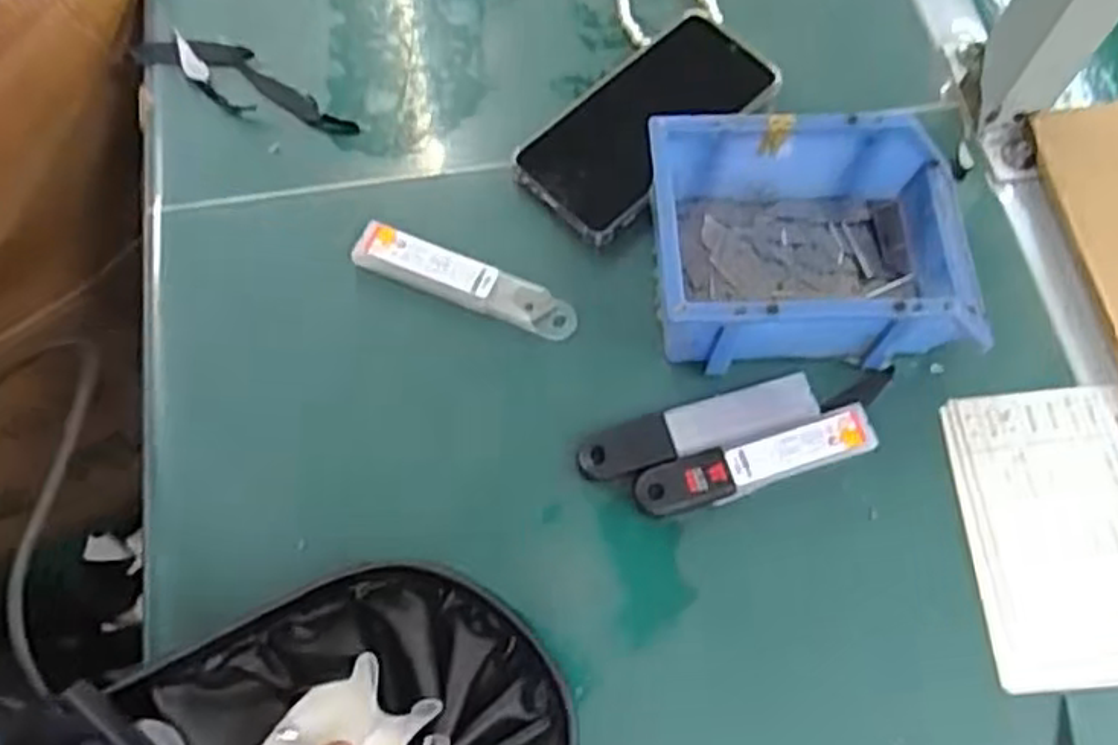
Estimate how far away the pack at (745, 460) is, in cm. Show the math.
Opposite edges: (635, 501), (873, 427)
Physical size across the view ≈ 12.7 cm
Size in the image = √((873 - 635)² + (501 - 427)²) = 249 px
Focal length ≈ 940 px
Distance from the camera = focal length × physical size / size in the image = 940 × 12.7 / 249 = 47.9 cm
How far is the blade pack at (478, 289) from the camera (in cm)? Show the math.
Opposite edges: (357, 239), (577, 325)
Physical size across the view ≈ 12.9 cm
Size in the image = √((577 - 357)² + (325 - 239)²) = 236 px
Distance from the camera = focal length × physical size / size in the image = 940 × 12.9 / 236 = 51.4 cm
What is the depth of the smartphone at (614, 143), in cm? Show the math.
Opposite edges: (551, 210), (736, 39)
Physical size across the view ≈ 14.9 cm
Size in the image = √((736 - 551)² + (210 - 39)²) = 252 px
Distance from the camera = focal length × physical size / size in the image = 940 × 14.9 / 252 = 55.6 cm
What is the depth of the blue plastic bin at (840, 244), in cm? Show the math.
Opposite edges: (653, 247), (971, 249)
Physical size across the view ≈ 16.9 cm
Size in the image = √((971 - 653)² + (249 - 247)²) = 318 px
Distance from the camera = focal length × physical size / size in the image = 940 × 16.9 / 318 = 50.0 cm
